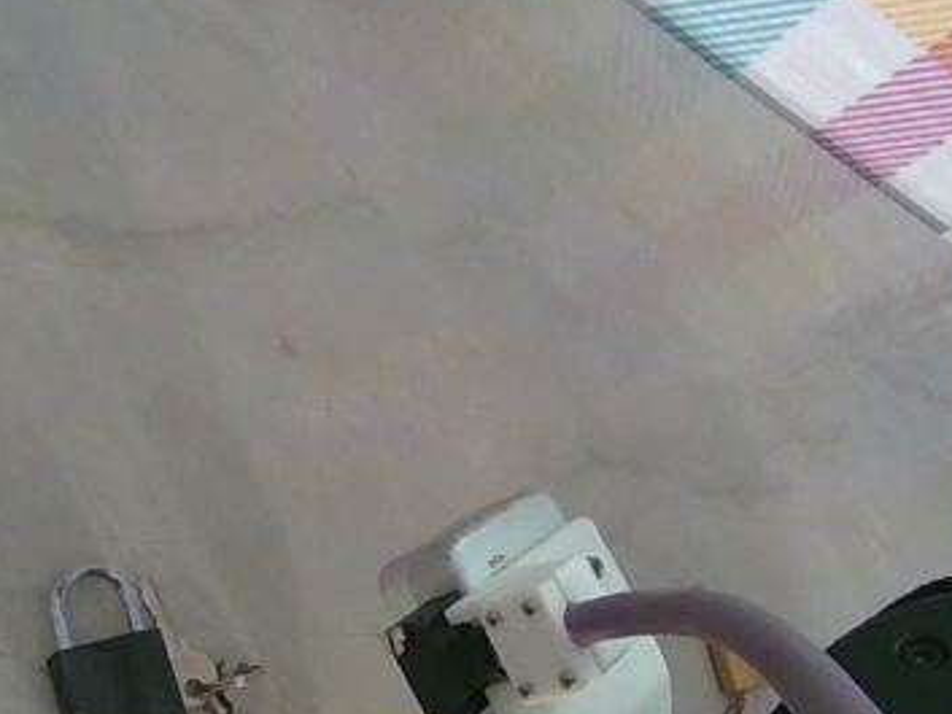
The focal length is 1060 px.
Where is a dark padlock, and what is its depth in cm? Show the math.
Pixel: (114, 685)
Edge pixels: (49, 673), (163, 637)
Span in pixels = sqrt((163 - 49)**2 + (673 - 637)**2) = 120 px
Physical span ~ 3.2 cm
Depth = focal length * physical span / span in pixels = 1060 * 3.2 / 120 = 28.3 cm
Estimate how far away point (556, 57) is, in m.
0.564
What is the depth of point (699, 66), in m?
0.667
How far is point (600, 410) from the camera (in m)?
0.465
